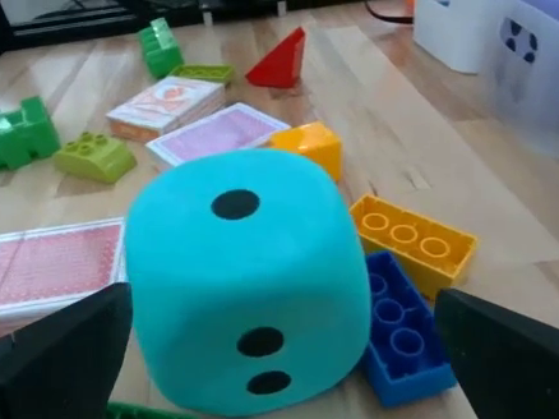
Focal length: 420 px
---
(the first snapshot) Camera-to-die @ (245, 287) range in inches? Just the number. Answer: 4.7
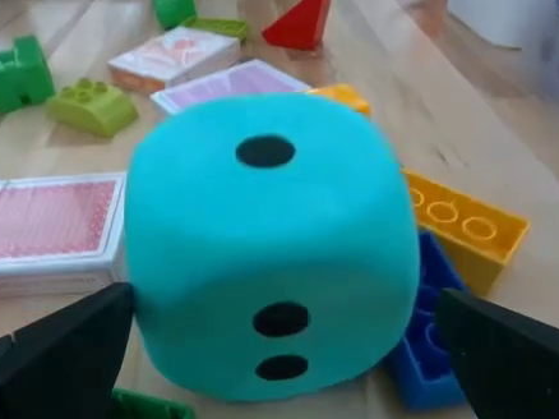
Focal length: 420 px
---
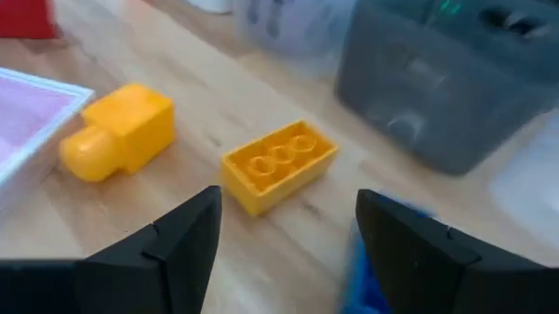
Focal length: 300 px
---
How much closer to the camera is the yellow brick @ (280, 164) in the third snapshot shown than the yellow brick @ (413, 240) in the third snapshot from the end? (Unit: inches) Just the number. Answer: 1.5
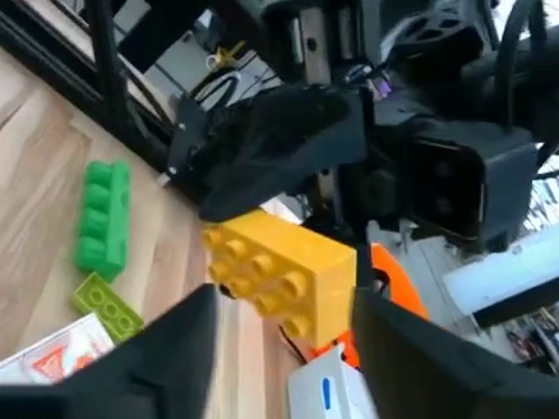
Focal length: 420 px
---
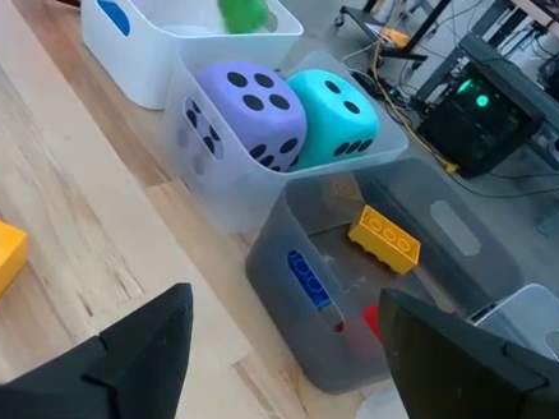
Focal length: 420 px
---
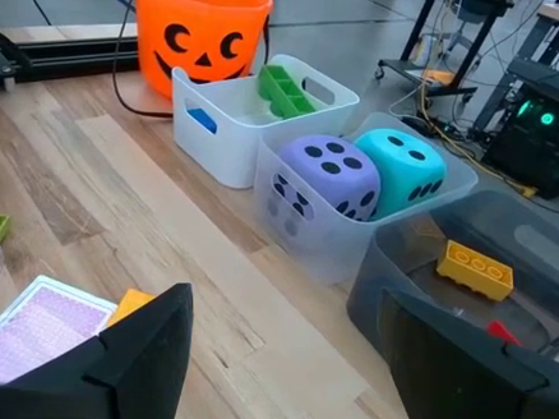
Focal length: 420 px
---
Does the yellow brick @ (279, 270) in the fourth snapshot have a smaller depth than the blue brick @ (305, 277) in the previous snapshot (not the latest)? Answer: yes
